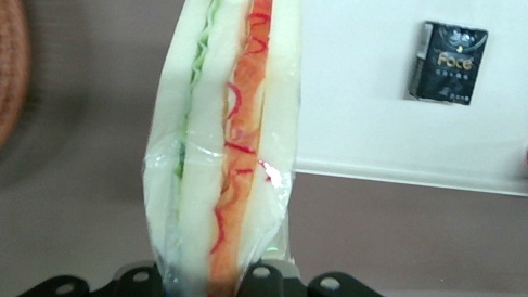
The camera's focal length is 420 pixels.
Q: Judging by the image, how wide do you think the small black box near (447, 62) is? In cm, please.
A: Something like 6 centimetres.
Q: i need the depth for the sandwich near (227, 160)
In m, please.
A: Depth: 0.13 metres.
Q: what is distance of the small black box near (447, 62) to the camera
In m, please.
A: Somewhere near 0.39 metres.
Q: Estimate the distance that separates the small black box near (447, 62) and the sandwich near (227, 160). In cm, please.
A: They're about 31 centimetres apart.
